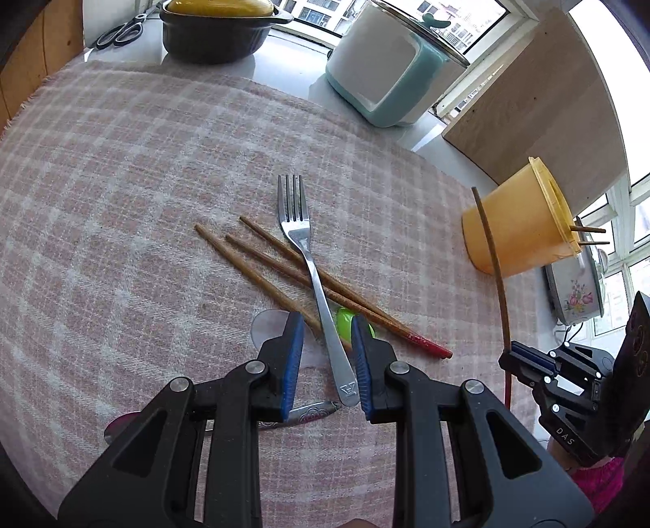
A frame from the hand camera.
| the spot at <271, 205> compared to the spot at <265, 56>, nearer | The spot at <271, 205>. |
| camera-nearest of the spot at <203, 365> and the spot at <308, 173> | The spot at <203, 365>. |
| direct distance the spot at <265, 56>–the spot at <308, 173> | 237 mm. |
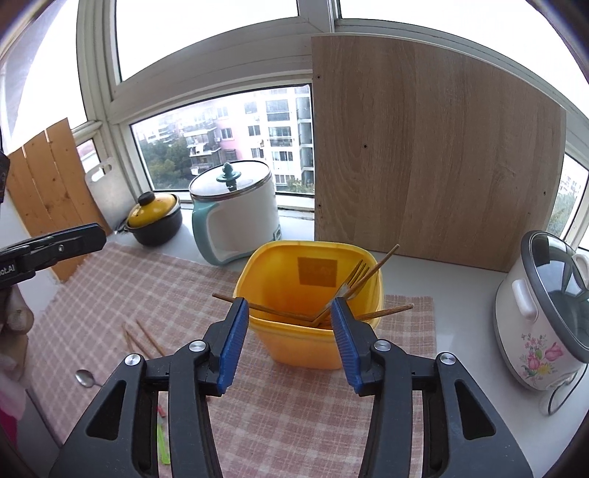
| the spot at <321, 287> compared to the spot at <184, 302>, nearer | The spot at <321, 287>. |
| camera-nearest of the spot at <354, 431> and the spot at <229, 305> | The spot at <354, 431>. |
| direct distance the spot at <354, 431>–the spot at <184, 302> | 352 mm. |
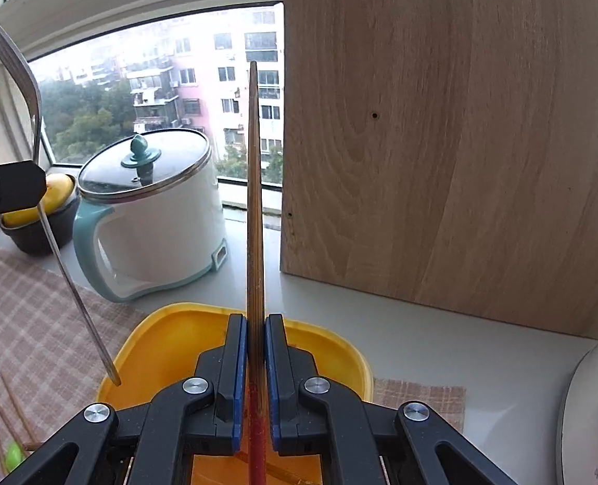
| the spot at <442, 271> compared to the spot at <490, 433>, nearer | The spot at <490, 433>. |
| camera-nearest of the spot at <48, 89> and the spot at <2, 325> | The spot at <2, 325>. |
| direct distance the spot at <2, 325>–the spot at <48, 89> | 509 mm. |
